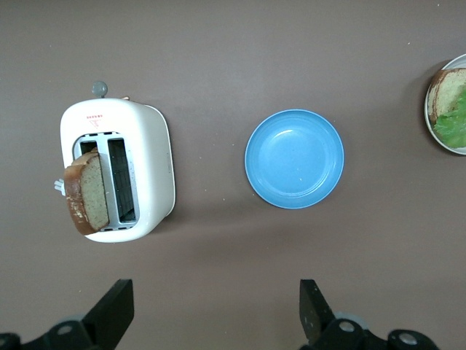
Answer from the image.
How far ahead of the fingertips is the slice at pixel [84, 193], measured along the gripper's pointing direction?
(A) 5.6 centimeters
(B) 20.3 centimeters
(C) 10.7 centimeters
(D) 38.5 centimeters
B
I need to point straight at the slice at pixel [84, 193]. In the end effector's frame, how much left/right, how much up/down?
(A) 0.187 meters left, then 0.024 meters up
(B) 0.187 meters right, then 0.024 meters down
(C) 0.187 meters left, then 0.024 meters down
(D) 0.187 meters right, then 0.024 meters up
A
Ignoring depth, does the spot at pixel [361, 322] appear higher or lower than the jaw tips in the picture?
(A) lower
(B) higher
A
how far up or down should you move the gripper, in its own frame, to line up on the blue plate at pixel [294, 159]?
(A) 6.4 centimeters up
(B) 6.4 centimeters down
A
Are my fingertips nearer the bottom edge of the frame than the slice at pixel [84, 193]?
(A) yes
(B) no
A
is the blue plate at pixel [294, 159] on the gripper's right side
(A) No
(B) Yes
B
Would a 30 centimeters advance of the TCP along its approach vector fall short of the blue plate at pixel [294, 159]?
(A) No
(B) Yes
B
